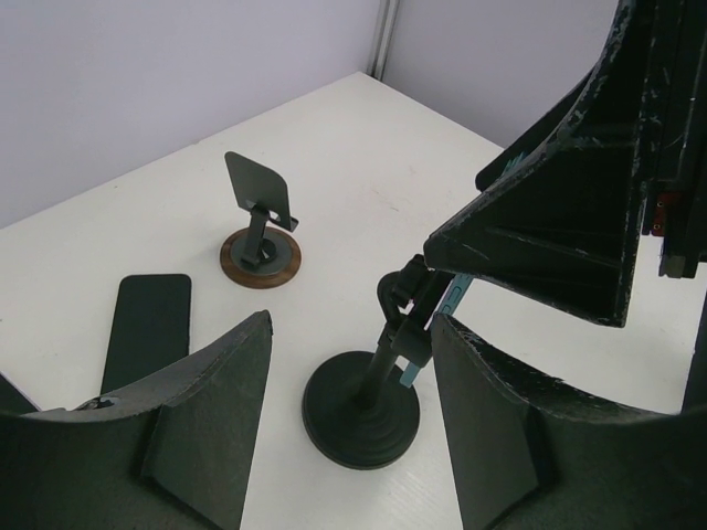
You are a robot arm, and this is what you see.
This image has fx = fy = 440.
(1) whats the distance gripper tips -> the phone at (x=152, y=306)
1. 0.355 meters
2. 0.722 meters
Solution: 1
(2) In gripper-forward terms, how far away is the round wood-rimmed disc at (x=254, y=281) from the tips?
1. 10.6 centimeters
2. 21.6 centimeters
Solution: 2
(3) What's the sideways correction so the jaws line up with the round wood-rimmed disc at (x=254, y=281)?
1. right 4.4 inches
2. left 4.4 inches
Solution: 2
